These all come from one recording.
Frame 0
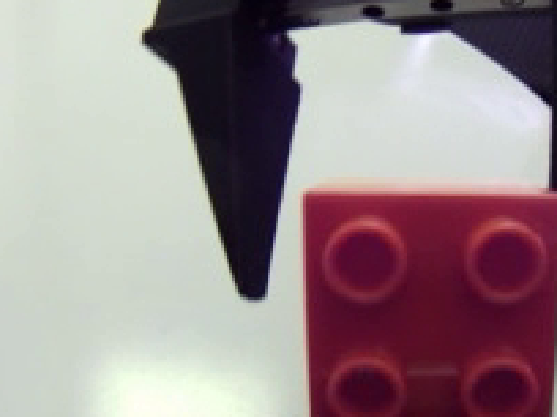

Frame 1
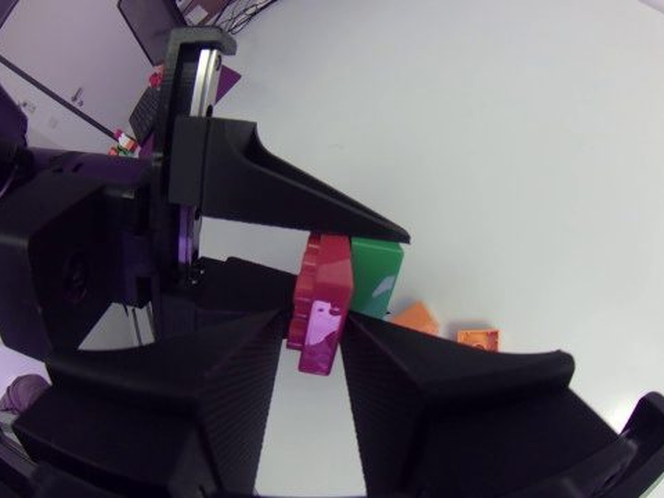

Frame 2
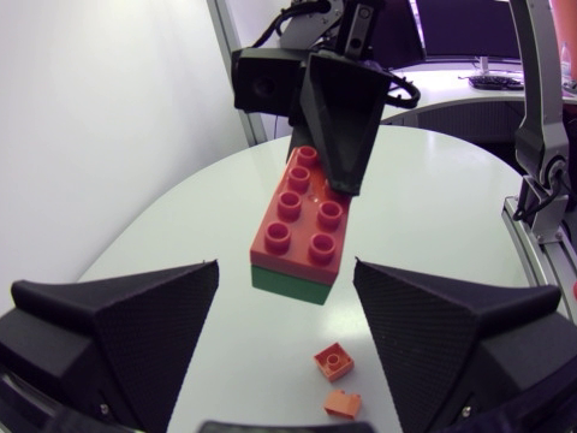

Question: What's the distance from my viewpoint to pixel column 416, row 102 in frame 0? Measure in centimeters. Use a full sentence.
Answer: The range from the camera to pixel column 416, row 102 in frame 0 is 59.8 cm.

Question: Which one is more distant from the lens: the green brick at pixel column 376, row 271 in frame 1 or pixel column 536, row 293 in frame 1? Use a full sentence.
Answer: Of the green brick at pixel column 376, row 271 in frame 1 and pixel column 536, row 293 in frame 1, the one with the larger depth is pixel column 536, row 293 in frame 1.

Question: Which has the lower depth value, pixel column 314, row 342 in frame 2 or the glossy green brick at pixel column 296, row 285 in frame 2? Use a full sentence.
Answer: From the camera's viewpoint, the closer of pixel column 314, row 342 in frame 2 and the glossy green brick at pixel column 296, row 285 in frame 2 is the glossy green brick at pixel column 296, row 285 in frame 2.

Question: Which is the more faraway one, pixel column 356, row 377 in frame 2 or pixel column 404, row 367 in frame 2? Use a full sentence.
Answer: From the camera's viewpoint, the farther of pixel column 356, row 377 in frame 2 and pixel column 404, row 367 in frame 2 is pixel column 356, row 377 in frame 2.

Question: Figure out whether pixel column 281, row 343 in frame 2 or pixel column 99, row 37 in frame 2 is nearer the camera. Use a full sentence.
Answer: Weighing pixel column 99, row 37 in frame 2 against pixel column 281, row 343 in frame 2 for camera distance, the nearer is pixel column 281, row 343 in frame 2.

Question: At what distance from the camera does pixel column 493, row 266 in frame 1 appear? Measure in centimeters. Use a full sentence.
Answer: Seen from the camera, pixel column 493, row 266 in frame 1 lies at a depth of 23.2 cm.

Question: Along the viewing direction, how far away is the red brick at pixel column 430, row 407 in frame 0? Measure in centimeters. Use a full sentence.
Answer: The z-distance from the camera to the red brick at pixel column 430, row 407 in frame 0 is 7.6 cm.

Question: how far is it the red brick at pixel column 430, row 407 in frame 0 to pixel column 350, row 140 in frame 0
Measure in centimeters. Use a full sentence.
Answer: The real-world distance between the red brick at pixel column 430, row 407 in frame 0 and pixel column 350, row 140 in frame 0 is approximately 45.5 cm.

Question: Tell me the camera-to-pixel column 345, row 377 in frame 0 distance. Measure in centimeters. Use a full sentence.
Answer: The distance between the lens and pixel column 345, row 377 in frame 0 is 7.5 cm.

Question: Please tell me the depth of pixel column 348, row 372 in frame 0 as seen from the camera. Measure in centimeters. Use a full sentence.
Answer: Seen from the camera, pixel column 348, row 372 in frame 0 lies at a depth of 7.5 cm.

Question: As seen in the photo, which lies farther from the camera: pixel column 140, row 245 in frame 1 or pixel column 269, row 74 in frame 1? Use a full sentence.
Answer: Between pixel column 140, row 245 in frame 1 and pixel column 269, row 74 in frame 1, the one lying at greater depth is pixel column 269, row 74 in frame 1.

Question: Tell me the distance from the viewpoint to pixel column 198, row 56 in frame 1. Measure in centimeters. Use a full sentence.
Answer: Pixel column 198, row 56 in frame 1 sits 9.1 cm from the camera.

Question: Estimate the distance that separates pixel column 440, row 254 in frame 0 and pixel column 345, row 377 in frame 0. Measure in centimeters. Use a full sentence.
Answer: The actual distance between pixel column 440, row 254 in frame 0 and pixel column 345, row 377 in frame 0 is close to 1.9 cm.

